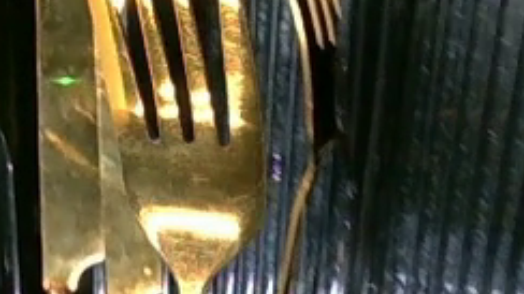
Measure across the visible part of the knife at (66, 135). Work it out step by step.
Physical size ≈ 1.4 cm
Edges: (38, 136), (96, 135)
Apparent size = √((96 − 38)² + (136 − 135)²) = 58 px
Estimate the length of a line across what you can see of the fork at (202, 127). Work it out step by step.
Physical size ≈ 2.3 cm
Edges: (119, 143), (261, 117)
Apparent size = √((261 − 119)² + (143 − 117)²) = 144 px
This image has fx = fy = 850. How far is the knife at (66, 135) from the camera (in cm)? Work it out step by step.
Distance = focal length × physical size ÷ apparent size = 850 × 1.4 ÷ 58 = 20.5 cm
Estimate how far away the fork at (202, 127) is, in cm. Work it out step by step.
Distance = focal length × physical size ÷ apparent size = 850 × 2.3 ÷ 144 = 13.6 cm
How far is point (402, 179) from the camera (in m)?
0.179
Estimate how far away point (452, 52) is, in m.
0.168
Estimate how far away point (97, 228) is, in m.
0.209
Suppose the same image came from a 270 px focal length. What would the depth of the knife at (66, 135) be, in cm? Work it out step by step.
Distance = focal length × physical size ÷ apparent size = 270 × 1.4 ÷ 58 = 6.5 cm
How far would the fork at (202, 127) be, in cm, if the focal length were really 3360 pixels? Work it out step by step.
Distance = focal length × physical size ÷ apparent size = 3360 × 2.3 ÷ 144 = 53.7 cm
